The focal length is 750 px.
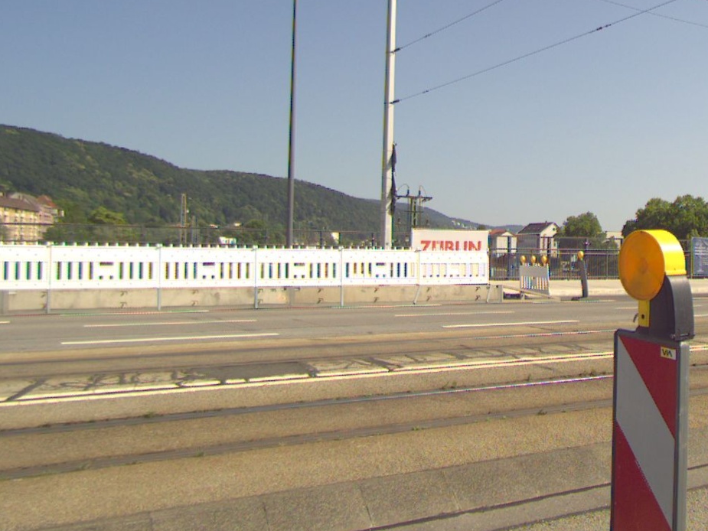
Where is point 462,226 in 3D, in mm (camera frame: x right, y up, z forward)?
(4371, 1515, 30134)

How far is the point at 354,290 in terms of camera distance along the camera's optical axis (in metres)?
20.1

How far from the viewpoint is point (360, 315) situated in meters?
14.9

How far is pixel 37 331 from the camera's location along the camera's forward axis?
12699 millimetres

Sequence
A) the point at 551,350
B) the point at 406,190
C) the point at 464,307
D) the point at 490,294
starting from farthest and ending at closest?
1. the point at 406,190
2. the point at 490,294
3. the point at 464,307
4. the point at 551,350

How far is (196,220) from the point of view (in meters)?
27.2

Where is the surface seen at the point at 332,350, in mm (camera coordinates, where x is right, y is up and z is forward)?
(-207, -909, 8650)

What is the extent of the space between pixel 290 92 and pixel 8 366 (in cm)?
1634

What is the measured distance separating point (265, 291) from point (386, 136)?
23.9 feet

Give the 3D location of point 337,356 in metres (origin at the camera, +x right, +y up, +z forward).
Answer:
(-0.14, -0.94, 8.28)

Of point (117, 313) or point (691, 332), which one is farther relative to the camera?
point (117, 313)

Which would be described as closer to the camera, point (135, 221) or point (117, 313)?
point (117, 313)

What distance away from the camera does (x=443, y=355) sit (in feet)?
27.1

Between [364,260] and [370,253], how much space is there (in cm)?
23

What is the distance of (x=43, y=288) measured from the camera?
17.8 m

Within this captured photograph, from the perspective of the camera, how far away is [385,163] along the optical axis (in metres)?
24.1

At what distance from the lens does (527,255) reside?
2383cm

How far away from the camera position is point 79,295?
59.0 feet

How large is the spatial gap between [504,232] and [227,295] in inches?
599

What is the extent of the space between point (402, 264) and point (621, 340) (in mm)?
11810

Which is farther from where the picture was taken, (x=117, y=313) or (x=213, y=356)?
(x=117, y=313)

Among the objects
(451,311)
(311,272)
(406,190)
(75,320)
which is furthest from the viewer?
(406,190)

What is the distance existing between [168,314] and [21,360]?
293 inches
